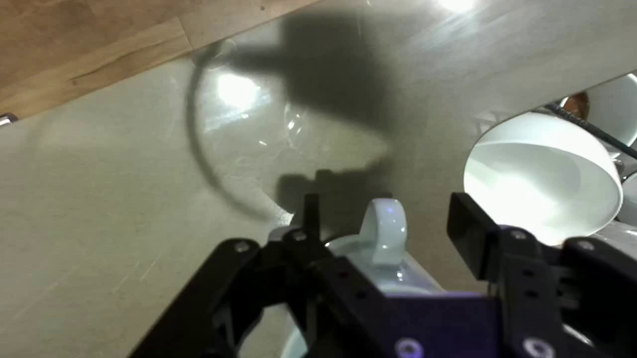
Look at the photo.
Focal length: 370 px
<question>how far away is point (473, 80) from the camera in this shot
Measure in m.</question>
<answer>About 0.199 metres</answer>
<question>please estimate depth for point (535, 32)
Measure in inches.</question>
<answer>About 7.6 inches</answer>
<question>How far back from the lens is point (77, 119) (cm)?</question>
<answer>About 19.1 centimetres</answer>
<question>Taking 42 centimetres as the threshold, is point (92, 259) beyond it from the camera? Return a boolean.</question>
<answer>False</answer>
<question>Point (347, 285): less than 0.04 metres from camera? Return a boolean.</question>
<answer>False</answer>
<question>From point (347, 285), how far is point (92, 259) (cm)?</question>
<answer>About 18.7 centimetres</answer>
